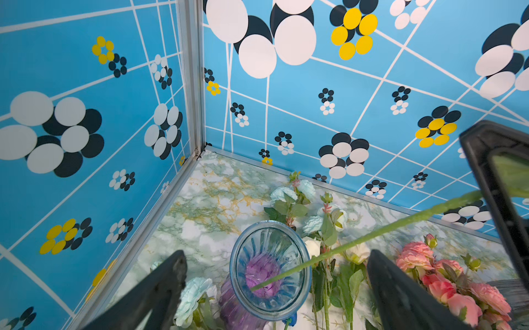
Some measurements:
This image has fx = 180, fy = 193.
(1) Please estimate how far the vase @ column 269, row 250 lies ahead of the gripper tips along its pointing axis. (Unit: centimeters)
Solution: around 11.8 cm
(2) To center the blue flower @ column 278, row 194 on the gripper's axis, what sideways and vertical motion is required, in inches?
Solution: right by 0.5 in; down by 9.0 in
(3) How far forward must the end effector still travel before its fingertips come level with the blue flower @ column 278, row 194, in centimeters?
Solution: around 34.2 cm
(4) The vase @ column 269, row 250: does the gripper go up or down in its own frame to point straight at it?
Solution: down
